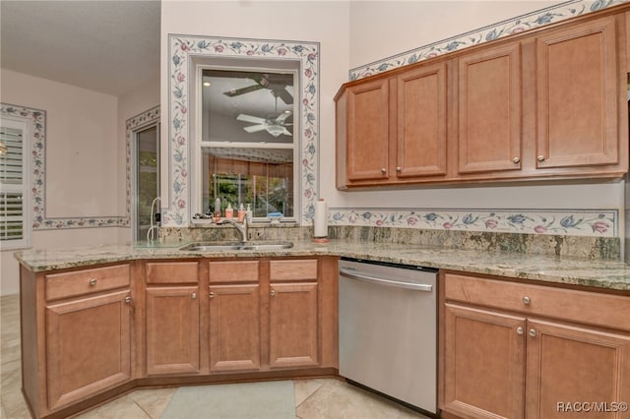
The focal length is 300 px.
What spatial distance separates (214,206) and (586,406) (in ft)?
8.57

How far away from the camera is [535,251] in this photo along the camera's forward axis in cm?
181

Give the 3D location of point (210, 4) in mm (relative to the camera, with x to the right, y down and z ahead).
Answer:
(-869, -1702, 2490)

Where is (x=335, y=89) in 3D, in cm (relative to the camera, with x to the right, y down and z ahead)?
(17, -104, 260)

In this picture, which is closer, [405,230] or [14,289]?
[405,230]

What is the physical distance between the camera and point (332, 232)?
8.54ft

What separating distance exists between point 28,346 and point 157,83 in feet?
11.1

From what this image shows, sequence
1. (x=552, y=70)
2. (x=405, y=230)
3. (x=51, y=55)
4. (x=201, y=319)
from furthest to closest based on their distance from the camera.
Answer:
(x=51, y=55) → (x=405, y=230) → (x=201, y=319) → (x=552, y=70)

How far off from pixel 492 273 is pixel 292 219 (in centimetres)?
164

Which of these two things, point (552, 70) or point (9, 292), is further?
point (9, 292)

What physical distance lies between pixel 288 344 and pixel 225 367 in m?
0.42

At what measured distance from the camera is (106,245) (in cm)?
215

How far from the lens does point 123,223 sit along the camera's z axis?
4.44m

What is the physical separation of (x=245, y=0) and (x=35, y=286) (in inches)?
98.9

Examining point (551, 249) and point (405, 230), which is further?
point (405, 230)

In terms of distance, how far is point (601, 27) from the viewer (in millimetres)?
1445

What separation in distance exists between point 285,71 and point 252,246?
5.24 feet

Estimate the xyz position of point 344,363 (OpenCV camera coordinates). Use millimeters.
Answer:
(184, 976, 1903)

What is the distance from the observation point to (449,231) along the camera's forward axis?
2.12 meters

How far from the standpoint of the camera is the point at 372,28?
8.23 ft

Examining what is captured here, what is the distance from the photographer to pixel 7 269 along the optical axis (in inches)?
145

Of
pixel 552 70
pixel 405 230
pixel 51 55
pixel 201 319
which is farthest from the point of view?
pixel 51 55

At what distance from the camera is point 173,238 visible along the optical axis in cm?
242
